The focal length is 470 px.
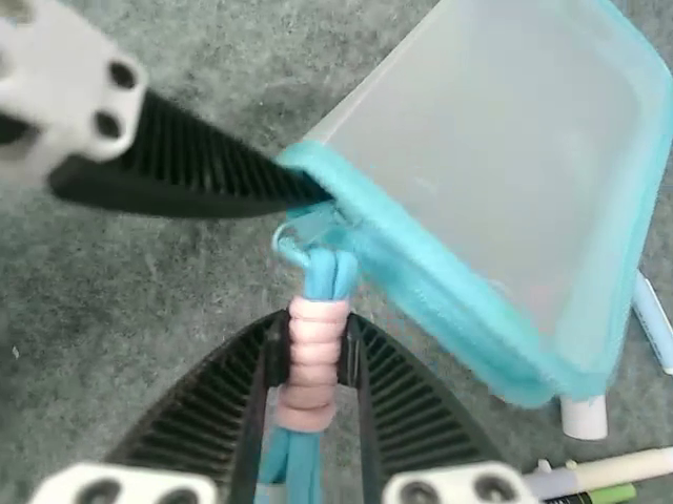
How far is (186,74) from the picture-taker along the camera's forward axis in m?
0.228

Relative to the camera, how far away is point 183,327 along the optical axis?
0.722 feet

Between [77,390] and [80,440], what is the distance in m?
0.022

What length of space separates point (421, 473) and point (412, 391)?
0.024 meters

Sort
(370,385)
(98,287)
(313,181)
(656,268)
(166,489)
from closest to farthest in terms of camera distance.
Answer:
(166,489) < (370,385) < (313,181) < (98,287) < (656,268)

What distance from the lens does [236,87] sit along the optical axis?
230 mm

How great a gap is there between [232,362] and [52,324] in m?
0.149

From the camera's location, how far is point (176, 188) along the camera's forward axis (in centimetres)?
10.1

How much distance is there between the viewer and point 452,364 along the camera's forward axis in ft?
0.771

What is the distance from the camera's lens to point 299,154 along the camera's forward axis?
141mm

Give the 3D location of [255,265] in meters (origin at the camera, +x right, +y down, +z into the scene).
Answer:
(-0.044, 0.006, 0.226)

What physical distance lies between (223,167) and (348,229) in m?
0.051

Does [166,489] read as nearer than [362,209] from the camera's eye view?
Yes

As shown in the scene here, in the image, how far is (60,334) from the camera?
0.213 metres

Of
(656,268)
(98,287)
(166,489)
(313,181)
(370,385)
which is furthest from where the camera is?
(656,268)

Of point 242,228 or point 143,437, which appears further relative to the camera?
point 242,228

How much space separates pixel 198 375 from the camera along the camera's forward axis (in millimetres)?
101

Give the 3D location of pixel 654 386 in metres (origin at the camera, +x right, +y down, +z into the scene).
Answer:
(0.161, 0.070, 0.248)

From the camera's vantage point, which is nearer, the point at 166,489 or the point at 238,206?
the point at 166,489

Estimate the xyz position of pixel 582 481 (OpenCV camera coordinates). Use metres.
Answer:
(0.114, 0.111, 0.230)

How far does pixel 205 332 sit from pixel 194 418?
0.137 meters

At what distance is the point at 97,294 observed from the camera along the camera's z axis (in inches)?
8.51

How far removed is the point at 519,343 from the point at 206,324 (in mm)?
140
